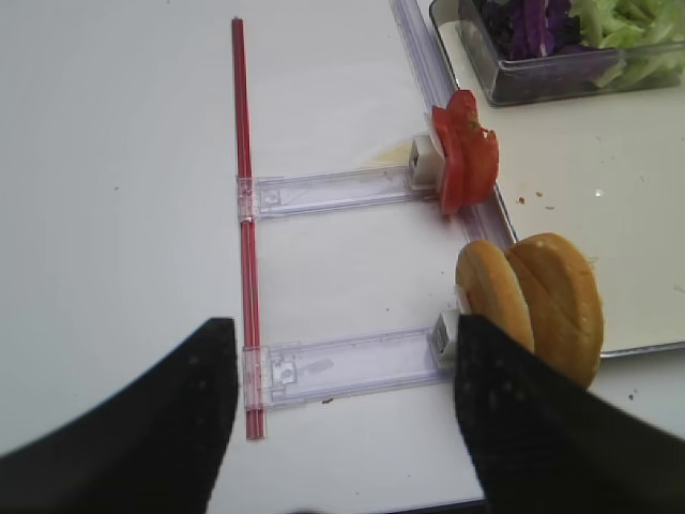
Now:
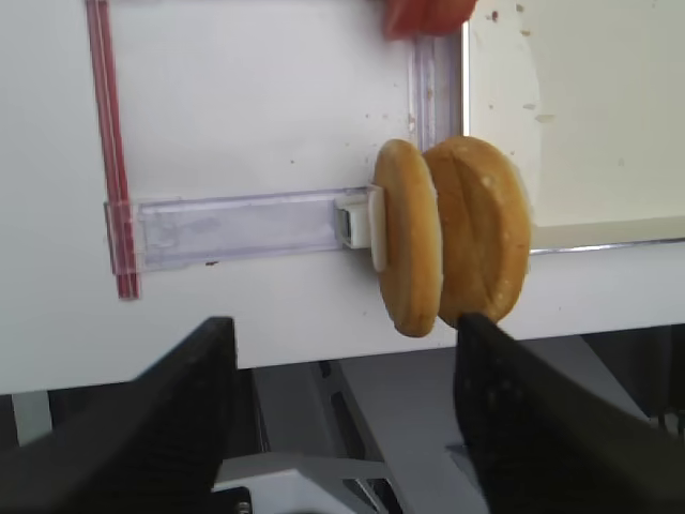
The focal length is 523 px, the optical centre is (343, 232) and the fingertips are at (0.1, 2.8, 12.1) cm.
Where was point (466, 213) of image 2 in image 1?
[536, 282]
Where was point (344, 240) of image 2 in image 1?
[440, 357]
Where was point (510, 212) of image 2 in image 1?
[565, 252]
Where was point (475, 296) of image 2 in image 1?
[565, 336]
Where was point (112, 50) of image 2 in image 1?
[256, 248]
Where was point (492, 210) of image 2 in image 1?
[552, 257]
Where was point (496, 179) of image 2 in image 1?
[547, 239]
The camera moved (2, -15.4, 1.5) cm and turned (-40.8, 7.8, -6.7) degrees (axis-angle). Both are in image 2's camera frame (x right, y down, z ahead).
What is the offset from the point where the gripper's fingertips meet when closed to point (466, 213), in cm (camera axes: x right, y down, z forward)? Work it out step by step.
Match in image 1: (536, 282)
Lens distortion: small
Without the rotation = (536, 282) rotated by (40.8, -7.8, 6.7) degrees = (502, -106)
Disparity in y = -106 - 213 = -319 px
Pixels from centre = -106 - 232 = -338 px
Depth = (focal length × move down - pixels from centre × move ahead) / disparity = (523 × (-15.4) - (-338) × 1.5) / (-319) = (-8054.2 - (-507)) / (-319) = -7547.2 / (-319) = 23.7 cm
Right of the camera = (x - centre x) × depth / focal length = (466 - 343) × 23.7 / 523 = 5.6 cm
Down from the camera = (y - centre y) × depth / focal length = (213 - 232) × 23.7 / 523 = -0.9 cm
Offset = (right, down, depth) - fingertips = (5.6, -0.9, 23.7) - (0.1, 2.8, 12.1) = (5.5, -3.7, 11.6) cm
Between the fingers? no
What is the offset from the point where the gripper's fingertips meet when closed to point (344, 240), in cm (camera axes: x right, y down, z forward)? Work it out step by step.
Match in image 1: (440, 357)
Lens distortion: small
Without the rotation = (440, 357) rotated by (40.8, -7.8, 6.7) degrees = (378, -30)
Disparity in y = -30 - 240 = -270 px
Pixels from centre = -30 - 232 = -262 px
Depth = (focal length × move down - pixels from centre × move ahead) / disparity = (523 × (-15.4) - (-262) × 1.5) / (-270) = (-8054.2 - (-393)) / (-270) = -7661.2 / (-270) = 28.4 cm
Right of the camera = (x - centre x) × depth / focal length = (344 - 343) × 28.4 / 523 = 0.1 cm
Down from the camera = (y - centre y) × depth / focal length = (240 - 232) × 28.4 / 523 = 0.4 cm
Offset = (right, down, depth) - fingertips = (0.1, 0.4, 28.4) - (0.1, 2.8, 12.1) = (0.0, -2.4, 16.3) cm
Between the fingers? no
